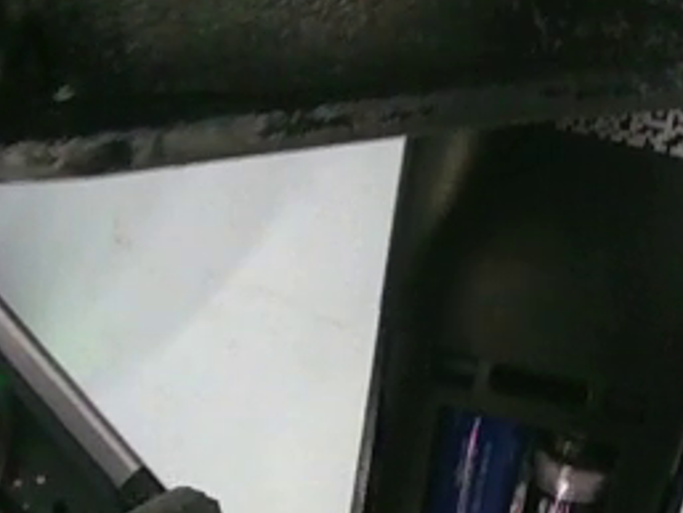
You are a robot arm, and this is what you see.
Operator: Please tell me the depth of point (112, 38) as seen from the camera. In inches, please. Return JSON.
Robot: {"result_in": 4}
Operator: Estimate how far from the lens point (423, 67) is. In inches, please. Return JSON.
Robot: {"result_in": 4}
Operator: Of point (442, 229) and point (235, 216), which lies nearer to the camera? Return JSON.
Robot: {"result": "point (442, 229)"}
